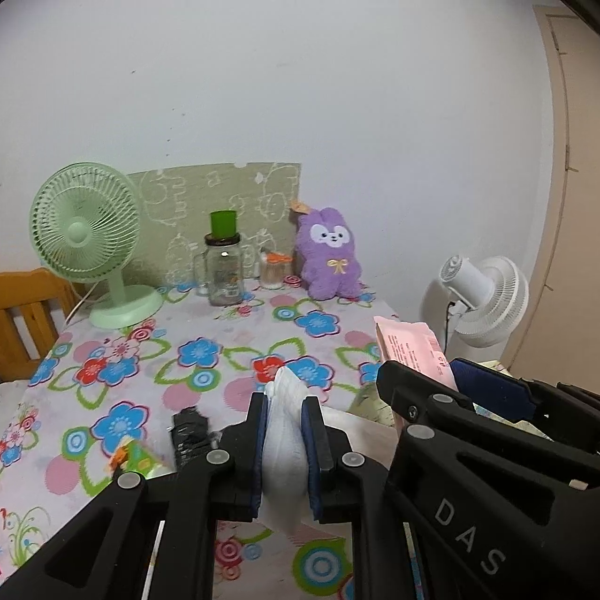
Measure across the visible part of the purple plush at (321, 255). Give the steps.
Real size ≈ 11.5 cm
Opposite edges: (303, 259), (354, 250)
Size in pixels = √((354 - 303)² + (259 - 250)²) = 52 px
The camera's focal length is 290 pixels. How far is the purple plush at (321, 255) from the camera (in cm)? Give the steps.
Depth = focal length × real size / size in pixels = 290 × 11.5 / 52 = 64.1 cm
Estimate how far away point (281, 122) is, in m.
0.526
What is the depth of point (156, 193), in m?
0.556
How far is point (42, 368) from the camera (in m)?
0.386
